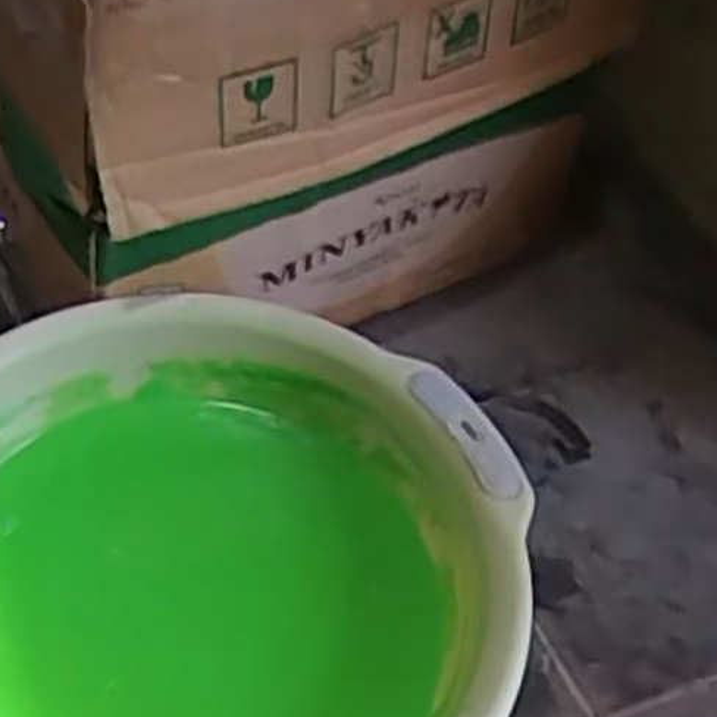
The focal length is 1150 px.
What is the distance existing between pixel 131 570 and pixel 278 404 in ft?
0.41

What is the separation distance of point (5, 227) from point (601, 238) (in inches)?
15.95

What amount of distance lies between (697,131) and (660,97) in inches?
1.58

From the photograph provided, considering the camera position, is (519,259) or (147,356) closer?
(147,356)

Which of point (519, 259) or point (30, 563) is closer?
point (30, 563)

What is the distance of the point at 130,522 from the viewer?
0.63m

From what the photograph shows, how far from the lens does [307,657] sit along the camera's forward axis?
0.60 meters

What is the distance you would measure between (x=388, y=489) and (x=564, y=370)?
8.24 inches

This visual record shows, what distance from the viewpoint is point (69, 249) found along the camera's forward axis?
1.942ft

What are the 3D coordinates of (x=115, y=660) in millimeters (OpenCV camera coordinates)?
(-130, 162, 606)

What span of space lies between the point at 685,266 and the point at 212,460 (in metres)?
0.37

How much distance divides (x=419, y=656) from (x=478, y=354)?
23.6 cm

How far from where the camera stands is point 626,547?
2.194 ft

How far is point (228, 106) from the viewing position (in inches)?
20.97

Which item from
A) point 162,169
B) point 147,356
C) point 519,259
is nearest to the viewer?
point 162,169

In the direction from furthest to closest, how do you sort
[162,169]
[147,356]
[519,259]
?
1. [519,259]
2. [147,356]
3. [162,169]

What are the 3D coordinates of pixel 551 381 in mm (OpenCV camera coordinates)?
(121, 15, 762)

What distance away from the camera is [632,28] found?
2.196ft

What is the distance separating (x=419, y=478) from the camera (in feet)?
1.93

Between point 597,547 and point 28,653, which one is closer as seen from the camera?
point 28,653

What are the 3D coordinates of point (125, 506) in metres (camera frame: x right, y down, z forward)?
(-0.129, 0.082, 0.628)

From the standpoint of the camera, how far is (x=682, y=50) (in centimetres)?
70.3

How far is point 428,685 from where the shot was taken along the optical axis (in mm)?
565
